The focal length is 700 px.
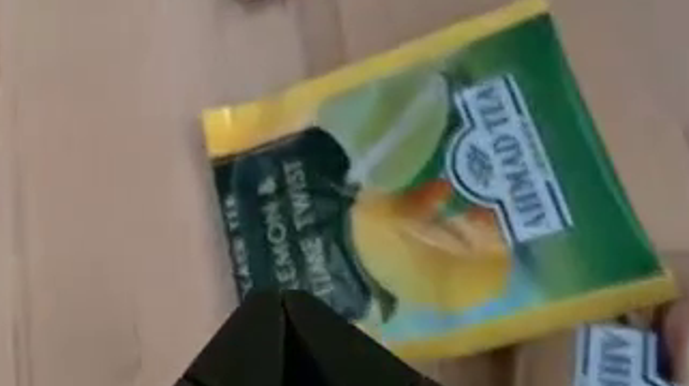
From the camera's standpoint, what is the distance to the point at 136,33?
0.560 feet

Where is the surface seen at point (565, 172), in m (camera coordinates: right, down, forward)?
(0.039, -0.004, 0.135)

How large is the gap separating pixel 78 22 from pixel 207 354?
0.129 metres

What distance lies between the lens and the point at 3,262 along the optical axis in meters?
0.163

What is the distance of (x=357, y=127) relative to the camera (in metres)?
0.149

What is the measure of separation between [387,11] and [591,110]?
47mm

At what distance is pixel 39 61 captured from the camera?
0.576 ft

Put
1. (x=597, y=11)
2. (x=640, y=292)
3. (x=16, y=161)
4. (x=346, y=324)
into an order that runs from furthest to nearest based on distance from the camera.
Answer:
(x=16, y=161) → (x=597, y=11) → (x=640, y=292) → (x=346, y=324)

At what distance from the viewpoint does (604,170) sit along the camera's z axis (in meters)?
0.134

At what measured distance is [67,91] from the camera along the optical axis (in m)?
0.171

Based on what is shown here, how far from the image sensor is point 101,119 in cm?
16.7

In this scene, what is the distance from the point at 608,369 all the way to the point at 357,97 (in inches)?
2.78

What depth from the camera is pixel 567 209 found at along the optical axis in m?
0.133

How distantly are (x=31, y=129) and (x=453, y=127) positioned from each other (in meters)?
0.106

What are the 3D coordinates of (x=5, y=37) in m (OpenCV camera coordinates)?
(-0.094, -0.044, 0.180)

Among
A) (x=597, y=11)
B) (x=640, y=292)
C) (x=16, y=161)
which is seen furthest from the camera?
(x=16, y=161)

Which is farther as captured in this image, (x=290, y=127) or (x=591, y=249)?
(x=290, y=127)

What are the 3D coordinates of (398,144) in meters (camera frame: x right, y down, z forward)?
(0.010, -0.010, 0.145)

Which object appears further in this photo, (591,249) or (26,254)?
(26,254)

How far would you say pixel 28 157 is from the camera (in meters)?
0.169

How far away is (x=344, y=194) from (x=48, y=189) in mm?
77

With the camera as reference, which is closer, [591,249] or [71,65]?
[591,249]

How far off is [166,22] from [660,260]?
0.390ft
